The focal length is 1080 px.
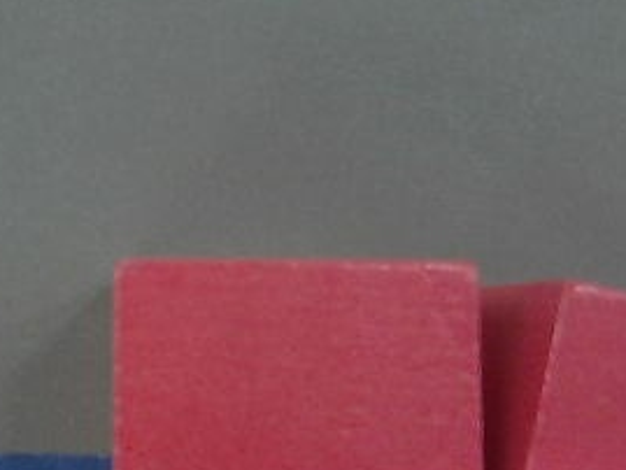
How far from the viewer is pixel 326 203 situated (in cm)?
19.9

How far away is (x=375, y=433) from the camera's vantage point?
0.145 metres

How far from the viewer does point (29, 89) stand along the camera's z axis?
0.192m

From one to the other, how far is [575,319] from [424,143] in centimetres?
6.0

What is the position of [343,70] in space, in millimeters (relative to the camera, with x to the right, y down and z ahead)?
(5, -30, 202)

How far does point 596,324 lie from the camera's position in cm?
15.4

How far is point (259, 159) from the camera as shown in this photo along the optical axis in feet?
0.650

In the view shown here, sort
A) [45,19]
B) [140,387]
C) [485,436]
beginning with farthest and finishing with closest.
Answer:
[45,19] > [485,436] > [140,387]

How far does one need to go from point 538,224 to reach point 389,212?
28 mm

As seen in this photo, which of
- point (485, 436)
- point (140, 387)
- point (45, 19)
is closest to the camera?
point (140, 387)

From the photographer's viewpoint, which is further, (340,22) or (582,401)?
(340,22)

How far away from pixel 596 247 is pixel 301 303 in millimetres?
82

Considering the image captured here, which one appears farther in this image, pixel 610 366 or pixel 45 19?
pixel 45 19

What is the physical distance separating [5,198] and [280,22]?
0.060 metres

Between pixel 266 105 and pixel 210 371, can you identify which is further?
pixel 266 105

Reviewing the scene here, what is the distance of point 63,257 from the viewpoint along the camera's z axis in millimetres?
191

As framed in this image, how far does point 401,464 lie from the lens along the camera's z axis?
0.145 meters

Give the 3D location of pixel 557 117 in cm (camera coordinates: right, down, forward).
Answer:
(4.5, -2.2, 20.8)

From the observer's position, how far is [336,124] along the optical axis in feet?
0.659

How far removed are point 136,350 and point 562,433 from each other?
5.9 centimetres

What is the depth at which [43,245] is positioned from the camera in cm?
19.0

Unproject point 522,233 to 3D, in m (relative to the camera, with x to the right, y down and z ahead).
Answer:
(0.038, 0.000, 0.205)

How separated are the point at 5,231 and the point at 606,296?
0.333 feet
